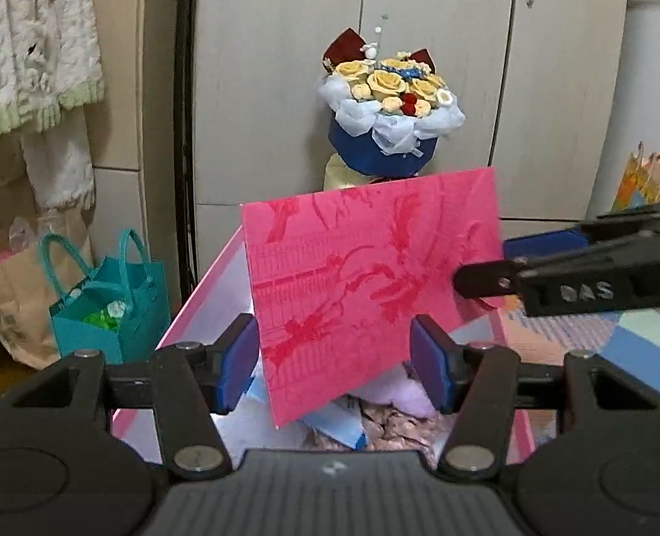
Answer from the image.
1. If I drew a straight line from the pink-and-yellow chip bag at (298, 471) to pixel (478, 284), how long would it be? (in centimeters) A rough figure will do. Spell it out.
no pink-and-yellow chip bag in view
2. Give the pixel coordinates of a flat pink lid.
(370, 268)
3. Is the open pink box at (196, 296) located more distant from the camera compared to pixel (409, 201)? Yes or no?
yes
